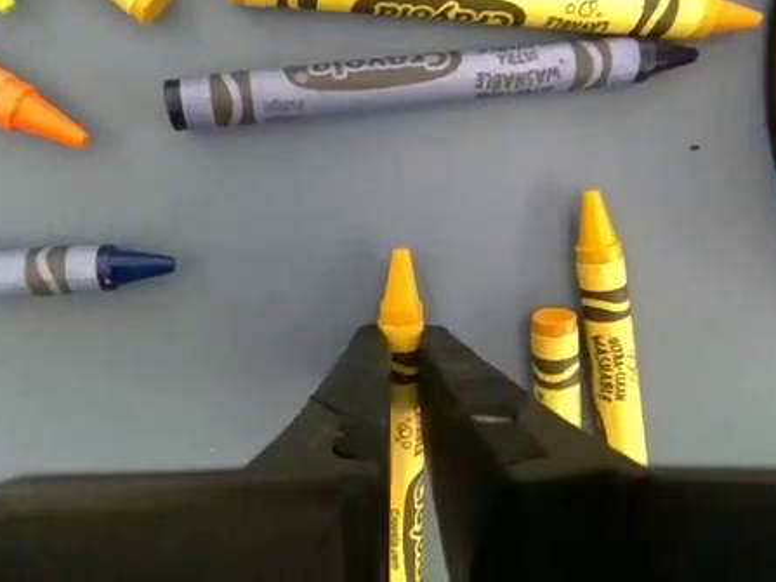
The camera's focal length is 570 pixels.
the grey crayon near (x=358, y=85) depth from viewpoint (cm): 9
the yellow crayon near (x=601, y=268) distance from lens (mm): 104
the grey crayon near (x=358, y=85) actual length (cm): 9
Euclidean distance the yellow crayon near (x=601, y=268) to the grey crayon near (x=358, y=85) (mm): 55
